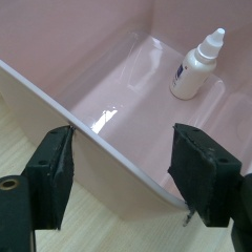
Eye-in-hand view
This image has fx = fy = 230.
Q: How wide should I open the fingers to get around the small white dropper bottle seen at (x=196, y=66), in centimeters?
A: 2.9 cm
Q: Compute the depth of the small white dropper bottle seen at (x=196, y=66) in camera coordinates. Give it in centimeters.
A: 21.8 cm
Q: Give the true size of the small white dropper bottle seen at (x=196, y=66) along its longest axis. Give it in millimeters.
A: 83 mm
